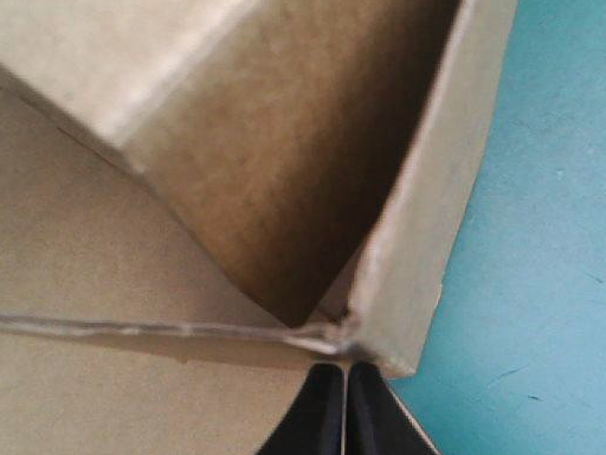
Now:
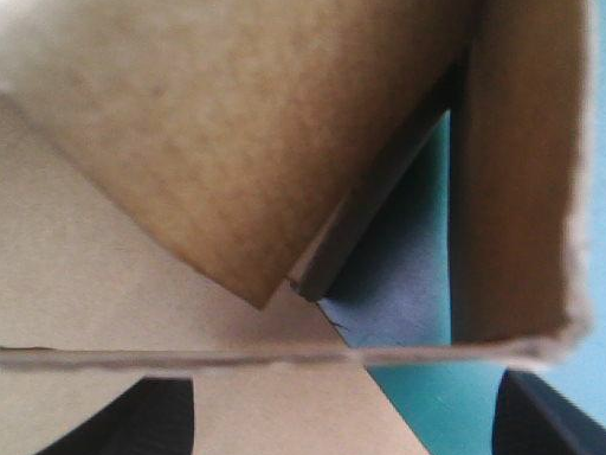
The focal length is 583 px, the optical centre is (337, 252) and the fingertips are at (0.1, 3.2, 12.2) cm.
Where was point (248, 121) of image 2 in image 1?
[305, 175]
